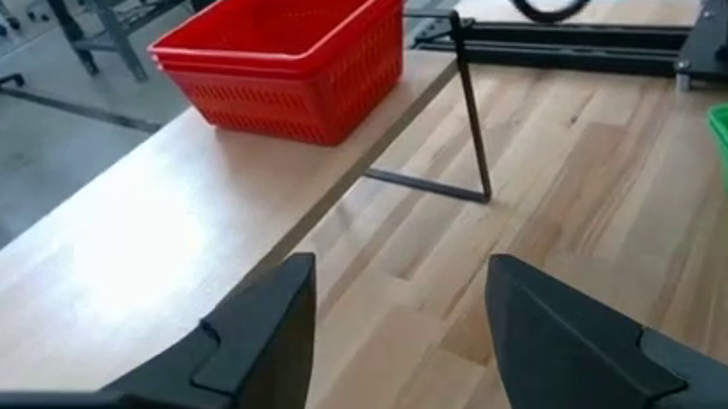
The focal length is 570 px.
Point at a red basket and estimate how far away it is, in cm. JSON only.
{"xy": [282, 60], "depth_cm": 33.9}
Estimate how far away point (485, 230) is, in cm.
48.5
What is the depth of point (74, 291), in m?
0.330
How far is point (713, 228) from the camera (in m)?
0.420
